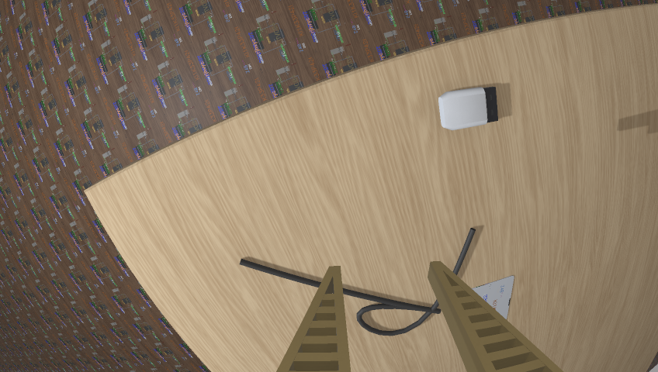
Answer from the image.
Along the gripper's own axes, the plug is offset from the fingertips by 7.7cm to the right, 5.9cm up and 10.2cm forward.
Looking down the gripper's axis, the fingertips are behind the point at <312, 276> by 10.6cm.
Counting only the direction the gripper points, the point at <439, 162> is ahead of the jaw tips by 11.2cm.
